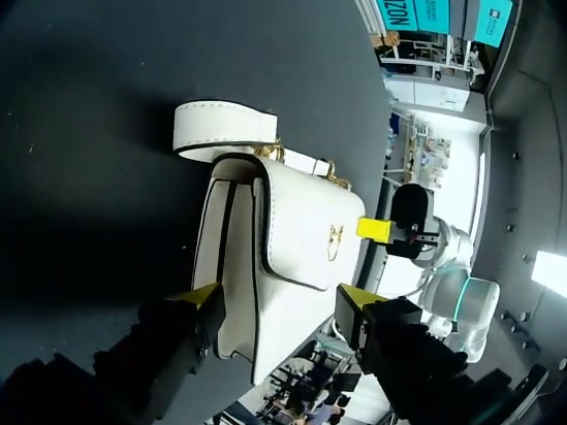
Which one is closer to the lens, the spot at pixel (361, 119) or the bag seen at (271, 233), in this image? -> bag seen at (271, 233)
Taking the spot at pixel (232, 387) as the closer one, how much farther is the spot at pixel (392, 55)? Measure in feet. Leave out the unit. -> 7.7
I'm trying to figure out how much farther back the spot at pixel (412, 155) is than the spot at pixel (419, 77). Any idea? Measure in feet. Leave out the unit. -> 4.3
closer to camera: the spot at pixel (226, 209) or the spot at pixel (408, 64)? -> spot at pixel (226, 209)
